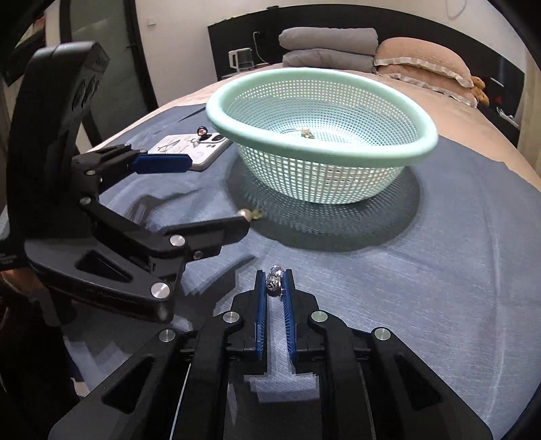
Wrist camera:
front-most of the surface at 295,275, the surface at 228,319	the surface at 228,319
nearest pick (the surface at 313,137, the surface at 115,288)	the surface at 115,288
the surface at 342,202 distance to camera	0.156 metres
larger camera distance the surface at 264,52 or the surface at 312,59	the surface at 264,52
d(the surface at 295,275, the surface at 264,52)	2.015 metres
